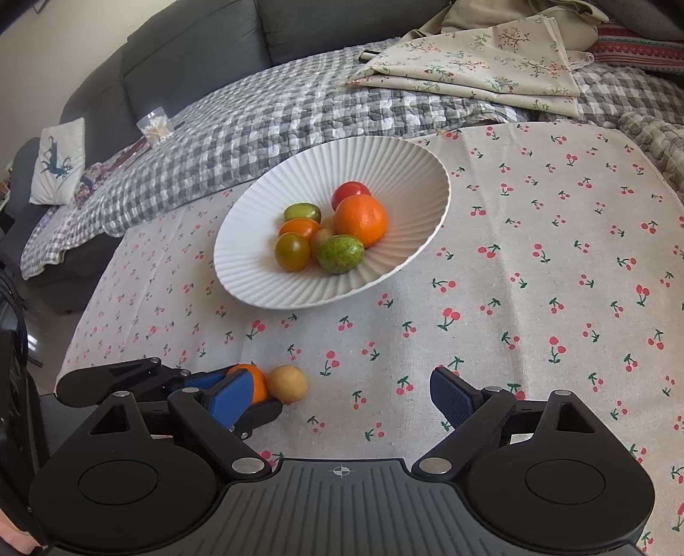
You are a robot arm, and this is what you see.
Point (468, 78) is 2.2 in above the table.
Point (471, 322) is 0.0 in above the table.
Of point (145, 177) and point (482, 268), point (145, 177) is higher.
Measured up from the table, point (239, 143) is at 1.9 in.
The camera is 7.5 in above the table.
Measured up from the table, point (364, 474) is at 5.0 in.
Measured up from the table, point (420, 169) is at 1.3 in.
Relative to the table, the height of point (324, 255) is 1.6 in.
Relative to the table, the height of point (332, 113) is 1.8 in.
